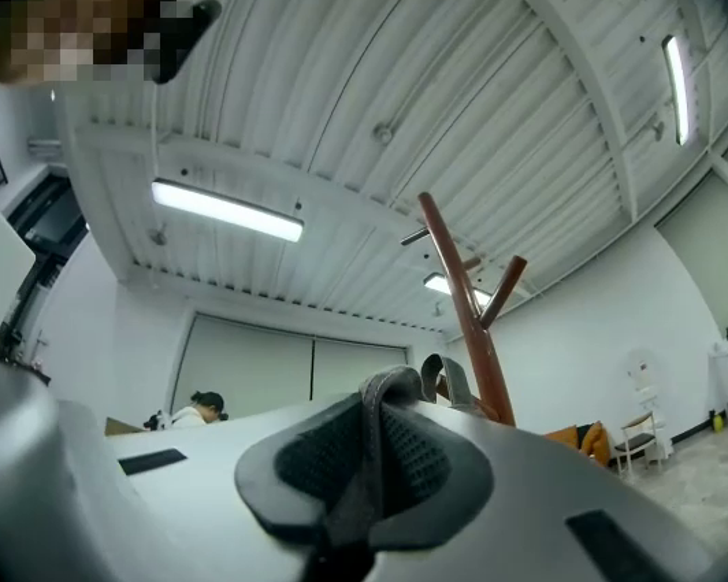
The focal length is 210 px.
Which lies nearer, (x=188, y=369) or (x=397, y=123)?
(x=397, y=123)

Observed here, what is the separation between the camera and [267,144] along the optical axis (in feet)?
5.220

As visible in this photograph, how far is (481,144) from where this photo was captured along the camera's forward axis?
1621 millimetres

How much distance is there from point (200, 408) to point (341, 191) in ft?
8.741

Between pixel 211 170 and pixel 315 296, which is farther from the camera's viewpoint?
pixel 315 296

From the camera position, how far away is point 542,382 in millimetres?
2978

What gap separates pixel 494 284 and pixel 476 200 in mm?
1974

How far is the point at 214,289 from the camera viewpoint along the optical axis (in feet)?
10.743

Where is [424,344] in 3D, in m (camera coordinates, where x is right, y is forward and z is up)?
(1.539, 5.043, -1.359)

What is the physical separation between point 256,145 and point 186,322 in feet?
10.278

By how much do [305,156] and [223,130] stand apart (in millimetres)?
837

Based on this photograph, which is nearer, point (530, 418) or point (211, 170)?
point (211, 170)

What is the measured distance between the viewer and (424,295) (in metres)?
3.820

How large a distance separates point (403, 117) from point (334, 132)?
2.031 ft

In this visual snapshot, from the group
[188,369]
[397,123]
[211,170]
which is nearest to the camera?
[397,123]

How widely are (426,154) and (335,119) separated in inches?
35.42

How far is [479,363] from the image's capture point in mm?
244

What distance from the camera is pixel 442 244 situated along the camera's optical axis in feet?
1.228

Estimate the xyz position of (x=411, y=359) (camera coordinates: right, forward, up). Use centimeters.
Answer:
(112.3, 474.9, -164.0)

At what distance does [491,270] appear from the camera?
116.02 inches

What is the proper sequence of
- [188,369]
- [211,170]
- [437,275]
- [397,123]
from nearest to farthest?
[397,123] < [211,170] < [437,275] < [188,369]

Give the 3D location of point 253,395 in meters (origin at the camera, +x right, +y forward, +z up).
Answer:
(-1.910, 3.148, -1.807)

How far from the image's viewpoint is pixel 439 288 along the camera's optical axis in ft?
8.825
